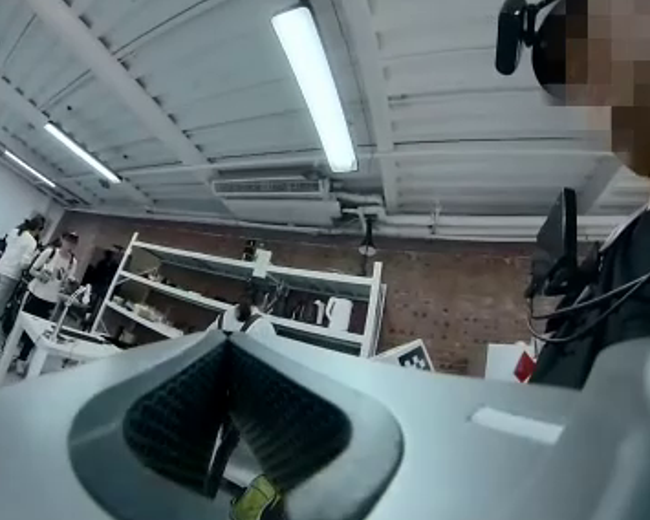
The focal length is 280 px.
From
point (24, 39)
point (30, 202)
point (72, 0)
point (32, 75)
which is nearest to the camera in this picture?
point (72, 0)

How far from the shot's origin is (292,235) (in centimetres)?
331.2

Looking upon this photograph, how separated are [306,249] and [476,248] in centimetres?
174.6

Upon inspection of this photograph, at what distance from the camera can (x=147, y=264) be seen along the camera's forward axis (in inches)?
135.72

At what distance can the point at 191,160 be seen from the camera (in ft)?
8.413

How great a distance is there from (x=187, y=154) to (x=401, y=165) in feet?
6.981

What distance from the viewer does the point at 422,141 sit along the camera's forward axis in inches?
84.73

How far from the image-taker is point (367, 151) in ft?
7.617

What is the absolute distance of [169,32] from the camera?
1.264 m

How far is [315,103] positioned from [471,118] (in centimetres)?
118.3

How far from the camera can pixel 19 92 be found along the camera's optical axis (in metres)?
1.591

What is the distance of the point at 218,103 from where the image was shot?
6.367 feet

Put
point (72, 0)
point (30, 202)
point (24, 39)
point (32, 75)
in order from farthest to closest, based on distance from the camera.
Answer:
point (30, 202)
point (32, 75)
point (24, 39)
point (72, 0)

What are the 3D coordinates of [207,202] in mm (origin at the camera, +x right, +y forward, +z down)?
(-1692, 3746, -822)

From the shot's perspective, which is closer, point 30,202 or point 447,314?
point 447,314

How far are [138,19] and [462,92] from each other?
2.297 m

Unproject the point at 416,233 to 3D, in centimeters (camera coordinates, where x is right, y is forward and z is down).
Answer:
(89.1, 280.3, -23.6)

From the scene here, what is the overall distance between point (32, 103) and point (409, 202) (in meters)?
4.860

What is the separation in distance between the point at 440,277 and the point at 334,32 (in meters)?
2.297

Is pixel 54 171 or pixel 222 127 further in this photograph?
pixel 54 171

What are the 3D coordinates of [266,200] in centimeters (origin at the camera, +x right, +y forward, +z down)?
(-58.8, 279.2, -61.0)

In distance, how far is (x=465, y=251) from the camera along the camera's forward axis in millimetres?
2814

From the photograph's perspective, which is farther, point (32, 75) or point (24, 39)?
point (32, 75)
